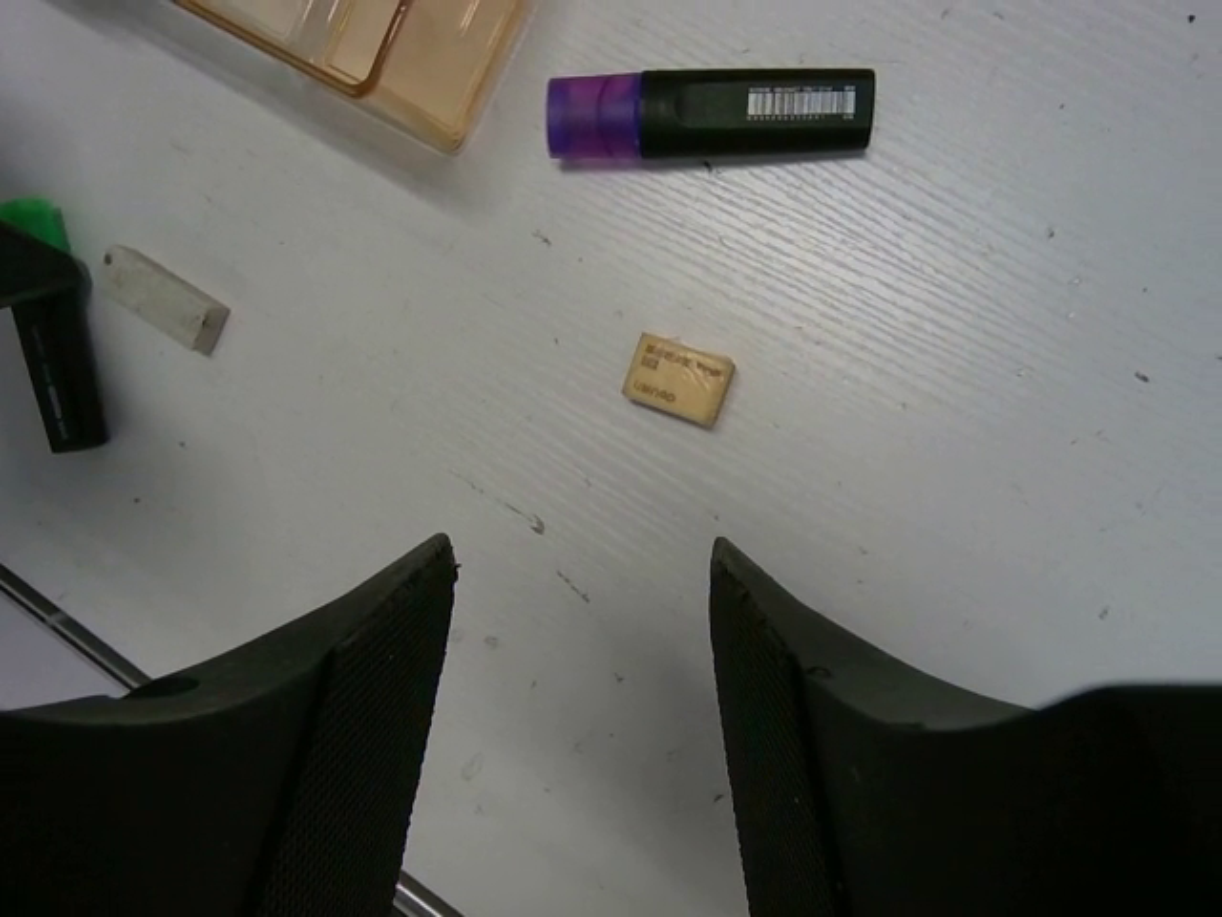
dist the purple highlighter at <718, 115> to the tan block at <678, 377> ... 8.4 centimeters
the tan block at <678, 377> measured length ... 3.3 centimeters
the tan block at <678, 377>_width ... 2.3 centimeters
